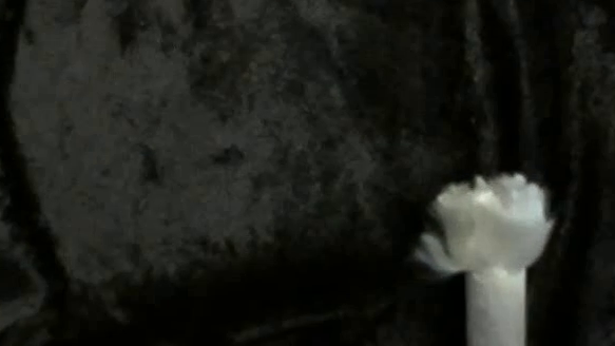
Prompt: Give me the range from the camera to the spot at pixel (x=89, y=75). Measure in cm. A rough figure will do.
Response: Approx. 18 centimetres.

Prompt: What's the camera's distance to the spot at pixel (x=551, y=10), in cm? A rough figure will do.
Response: Approx. 19 centimetres.

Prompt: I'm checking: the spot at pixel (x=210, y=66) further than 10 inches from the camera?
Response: No.

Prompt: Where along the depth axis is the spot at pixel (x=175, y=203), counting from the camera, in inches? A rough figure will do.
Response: Approx. 7 inches.

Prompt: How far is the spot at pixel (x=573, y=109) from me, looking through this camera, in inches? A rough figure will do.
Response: Approx. 8 inches.

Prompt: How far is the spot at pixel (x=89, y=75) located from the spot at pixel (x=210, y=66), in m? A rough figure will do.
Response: Approx. 0.03 metres.

